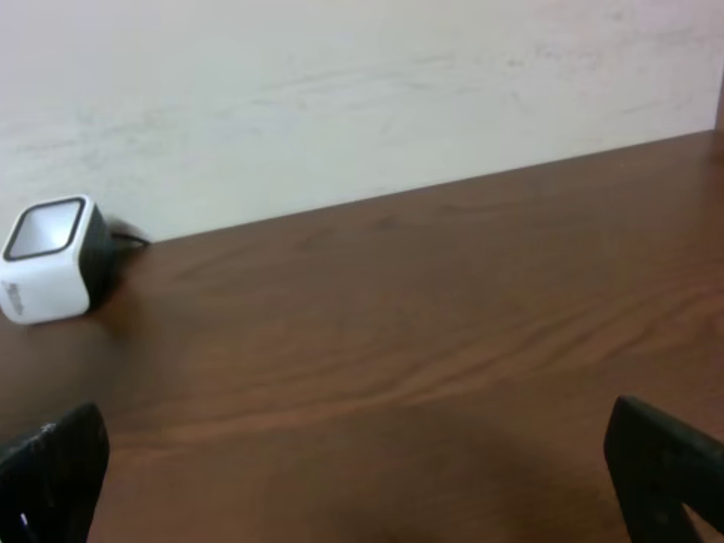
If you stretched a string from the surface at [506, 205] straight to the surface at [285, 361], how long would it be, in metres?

About 0.303 m.

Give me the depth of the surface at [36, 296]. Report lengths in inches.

About 18.0 in.

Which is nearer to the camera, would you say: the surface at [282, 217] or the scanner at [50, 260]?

The scanner at [50, 260].

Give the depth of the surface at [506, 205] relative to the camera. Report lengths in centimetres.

About 53.5 cm.

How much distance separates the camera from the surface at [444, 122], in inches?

About 22.5 in.

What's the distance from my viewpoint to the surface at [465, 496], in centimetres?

About 25.8 cm.

